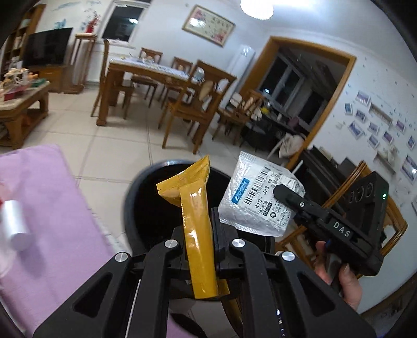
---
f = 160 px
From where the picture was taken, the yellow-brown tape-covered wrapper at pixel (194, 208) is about 4 inches away.
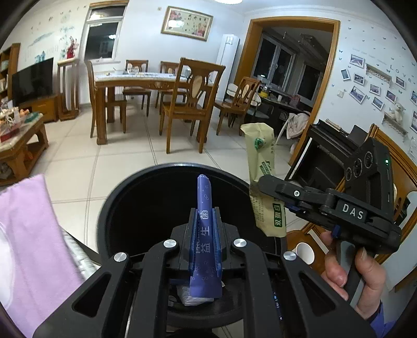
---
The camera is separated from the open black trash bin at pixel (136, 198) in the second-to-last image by 8 inches.
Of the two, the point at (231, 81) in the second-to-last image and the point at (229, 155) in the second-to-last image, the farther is the point at (229, 155) in the second-to-last image.
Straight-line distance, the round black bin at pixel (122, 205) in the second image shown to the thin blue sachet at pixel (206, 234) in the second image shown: 7 inches.
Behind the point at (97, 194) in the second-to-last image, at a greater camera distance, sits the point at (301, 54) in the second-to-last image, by 60 inches.
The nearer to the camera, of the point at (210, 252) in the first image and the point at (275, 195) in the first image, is the point at (210, 252) in the first image.
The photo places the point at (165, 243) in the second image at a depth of 3 inches.
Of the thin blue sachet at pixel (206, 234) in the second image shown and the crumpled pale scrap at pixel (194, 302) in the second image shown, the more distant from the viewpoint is the crumpled pale scrap.
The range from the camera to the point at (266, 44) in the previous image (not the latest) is 104 inches.
